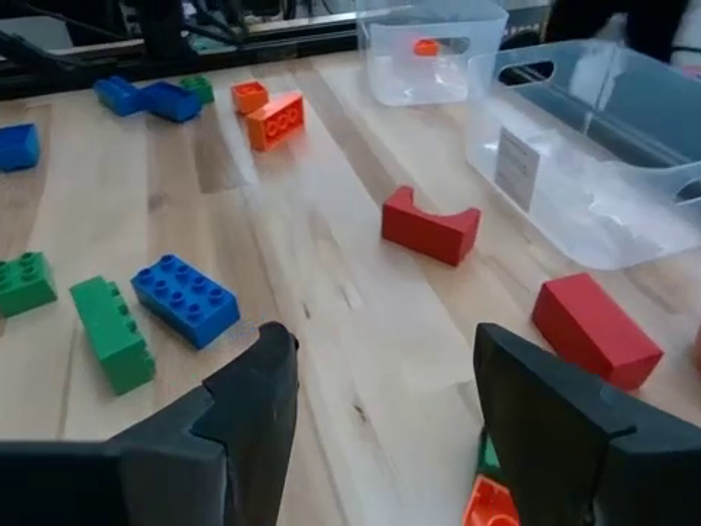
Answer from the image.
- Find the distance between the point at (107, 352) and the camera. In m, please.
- About 0.233 m
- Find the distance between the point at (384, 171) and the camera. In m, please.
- About 0.416 m
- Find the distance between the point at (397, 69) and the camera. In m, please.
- About 0.493 m
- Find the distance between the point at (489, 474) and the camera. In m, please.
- About 0.194 m
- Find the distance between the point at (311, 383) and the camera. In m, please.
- About 0.254 m
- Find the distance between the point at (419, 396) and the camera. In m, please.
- About 0.247 m
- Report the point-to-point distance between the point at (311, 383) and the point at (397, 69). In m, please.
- About 0.364 m
